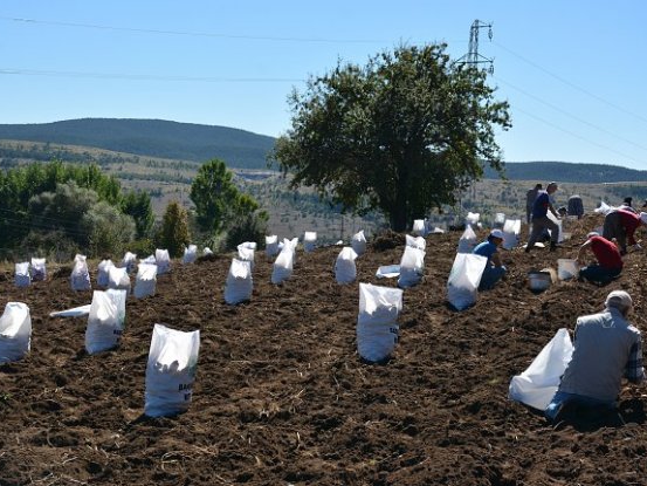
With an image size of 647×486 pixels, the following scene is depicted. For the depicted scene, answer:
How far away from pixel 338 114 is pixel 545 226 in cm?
1659

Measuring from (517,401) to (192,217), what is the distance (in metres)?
73.1

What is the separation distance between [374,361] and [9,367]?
3.99 m

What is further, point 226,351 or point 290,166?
point 290,166

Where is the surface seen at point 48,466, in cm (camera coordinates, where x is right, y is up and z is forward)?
(-210, -171, 705)

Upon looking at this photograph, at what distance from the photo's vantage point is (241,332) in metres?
11.9

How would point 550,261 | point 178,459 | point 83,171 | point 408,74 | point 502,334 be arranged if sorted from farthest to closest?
point 83,171
point 408,74
point 550,261
point 502,334
point 178,459

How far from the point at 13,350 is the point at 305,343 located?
3.37 metres

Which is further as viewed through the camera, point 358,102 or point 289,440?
point 358,102

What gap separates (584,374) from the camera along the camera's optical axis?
7310mm

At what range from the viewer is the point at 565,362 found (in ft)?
25.7

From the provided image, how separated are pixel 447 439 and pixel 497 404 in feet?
2.70

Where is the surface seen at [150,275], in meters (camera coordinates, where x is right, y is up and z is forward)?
(-2.81, -0.53, 15.01)

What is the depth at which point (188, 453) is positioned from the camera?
7314mm

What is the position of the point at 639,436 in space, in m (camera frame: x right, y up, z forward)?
(2.29, -1.40, 6.77)

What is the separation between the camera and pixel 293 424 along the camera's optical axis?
26.4 feet

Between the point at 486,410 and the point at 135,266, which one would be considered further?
the point at 135,266

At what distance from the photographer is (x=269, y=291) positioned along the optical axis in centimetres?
1488

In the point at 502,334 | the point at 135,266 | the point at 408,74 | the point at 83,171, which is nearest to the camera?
the point at 502,334

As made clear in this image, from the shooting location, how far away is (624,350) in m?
7.23

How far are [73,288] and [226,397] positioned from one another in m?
8.19

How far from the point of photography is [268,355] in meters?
10.6

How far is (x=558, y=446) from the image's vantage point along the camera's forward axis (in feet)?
22.5
